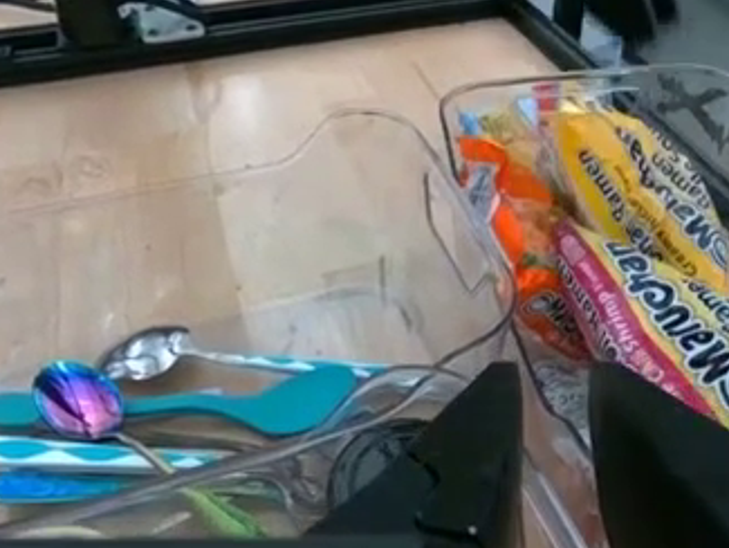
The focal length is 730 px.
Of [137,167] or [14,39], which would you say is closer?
[137,167]

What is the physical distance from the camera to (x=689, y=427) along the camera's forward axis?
0.076 metres

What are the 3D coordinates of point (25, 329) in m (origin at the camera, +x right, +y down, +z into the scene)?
(-0.175, 0.029, 0.414)

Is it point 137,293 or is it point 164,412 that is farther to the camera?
point 137,293

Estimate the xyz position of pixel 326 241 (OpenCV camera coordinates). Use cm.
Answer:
(-2.1, -2.0, 45.1)

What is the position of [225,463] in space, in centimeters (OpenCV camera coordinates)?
(-5.6, 7.9, 31.7)

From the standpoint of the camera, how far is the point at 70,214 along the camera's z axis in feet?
1.597

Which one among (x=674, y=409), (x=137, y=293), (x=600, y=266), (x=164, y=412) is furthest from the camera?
(x=137, y=293)

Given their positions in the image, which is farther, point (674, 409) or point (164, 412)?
point (164, 412)

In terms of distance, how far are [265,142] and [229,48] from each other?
149 mm

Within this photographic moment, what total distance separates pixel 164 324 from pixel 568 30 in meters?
0.469

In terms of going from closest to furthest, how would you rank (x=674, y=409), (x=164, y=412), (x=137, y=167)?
(x=674, y=409), (x=164, y=412), (x=137, y=167)

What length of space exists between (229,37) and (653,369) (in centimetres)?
51.6

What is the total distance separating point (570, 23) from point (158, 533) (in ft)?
1.849

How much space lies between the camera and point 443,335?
1.258 feet

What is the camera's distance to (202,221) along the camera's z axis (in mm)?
474

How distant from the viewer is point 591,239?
271mm

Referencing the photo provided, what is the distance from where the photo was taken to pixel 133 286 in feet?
1.417

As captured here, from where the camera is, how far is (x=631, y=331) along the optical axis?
0.236m

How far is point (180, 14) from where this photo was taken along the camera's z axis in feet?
2.117

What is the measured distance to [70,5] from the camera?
607 mm

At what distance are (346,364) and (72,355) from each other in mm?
142

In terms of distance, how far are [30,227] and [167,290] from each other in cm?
11.3
